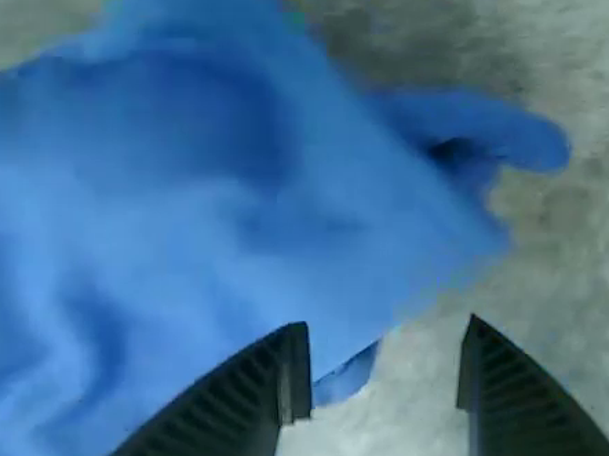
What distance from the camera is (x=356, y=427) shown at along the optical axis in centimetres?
22.1

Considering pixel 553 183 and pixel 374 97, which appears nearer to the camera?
pixel 374 97

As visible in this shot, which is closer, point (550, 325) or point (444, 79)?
point (444, 79)

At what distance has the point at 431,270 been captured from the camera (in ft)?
0.564

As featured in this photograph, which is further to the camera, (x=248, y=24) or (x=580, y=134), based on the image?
(x=580, y=134)

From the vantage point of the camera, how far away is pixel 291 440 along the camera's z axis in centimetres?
22.5

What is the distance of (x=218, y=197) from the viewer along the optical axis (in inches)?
6.79

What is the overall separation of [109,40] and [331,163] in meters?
0.066

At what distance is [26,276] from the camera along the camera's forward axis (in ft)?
0.606

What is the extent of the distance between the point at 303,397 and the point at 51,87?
0.106 metres

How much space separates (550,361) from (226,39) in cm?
14.6

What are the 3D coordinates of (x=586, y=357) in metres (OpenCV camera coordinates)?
(0.095, 0.044, 0.204)

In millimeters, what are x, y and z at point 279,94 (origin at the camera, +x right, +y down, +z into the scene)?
(-7, -35, 166)

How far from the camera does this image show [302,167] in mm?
170

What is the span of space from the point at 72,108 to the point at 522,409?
13.5cm

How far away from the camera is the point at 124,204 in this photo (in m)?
0.177

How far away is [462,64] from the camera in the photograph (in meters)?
0.176

